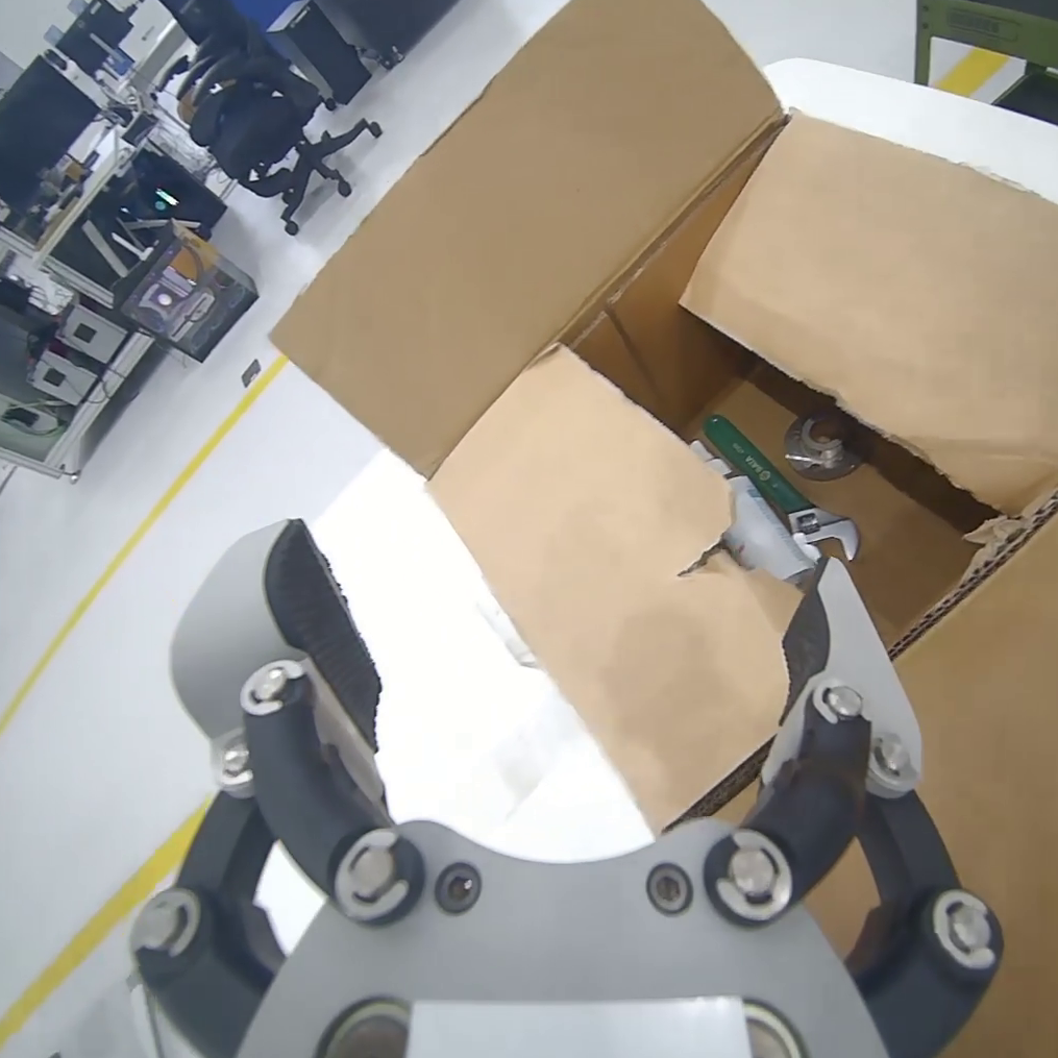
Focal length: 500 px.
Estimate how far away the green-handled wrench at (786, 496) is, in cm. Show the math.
Physical size ≈ 14.6 cm
Edges: (704, 429), (856, 553)
Apparent size = √((856 − 704)² + (553 − 429)²) = 196 px
Distance from the camera = focal length × physical size ÷ apparent size = 500 × 14.6 ÷ 196 = 37.2 cm
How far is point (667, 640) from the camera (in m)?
0.214
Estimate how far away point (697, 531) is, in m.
0.219
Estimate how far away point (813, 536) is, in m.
0.343
